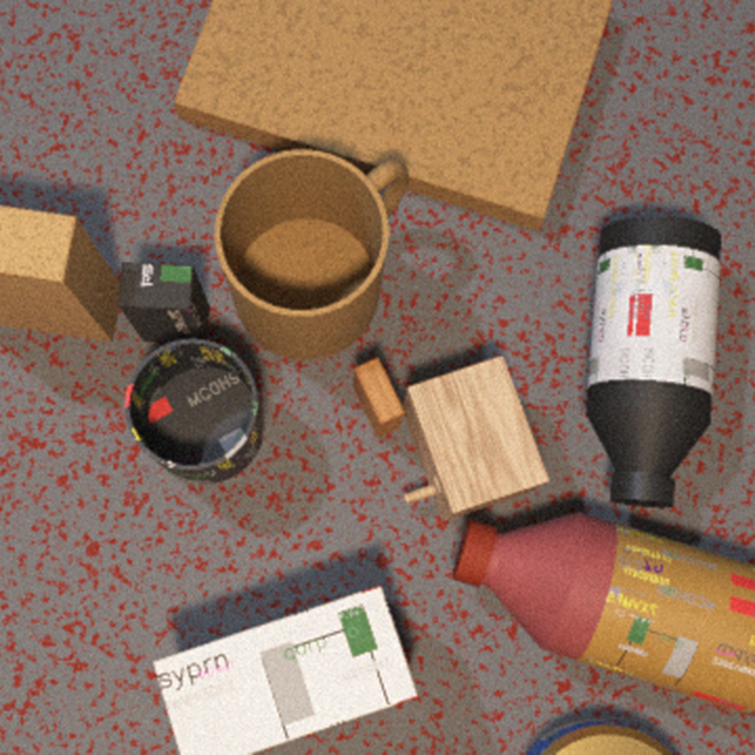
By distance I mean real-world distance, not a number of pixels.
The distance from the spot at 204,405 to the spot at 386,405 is 0.10 metres.
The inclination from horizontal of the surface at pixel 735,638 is 7 deg.
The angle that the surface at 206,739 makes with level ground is 0 deg.
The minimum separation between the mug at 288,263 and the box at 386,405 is 0.02 metres.
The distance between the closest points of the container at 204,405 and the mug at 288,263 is 0.02 metres.
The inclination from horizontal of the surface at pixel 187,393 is 0 deg.
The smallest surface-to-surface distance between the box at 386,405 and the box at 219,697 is 0.08 metres.
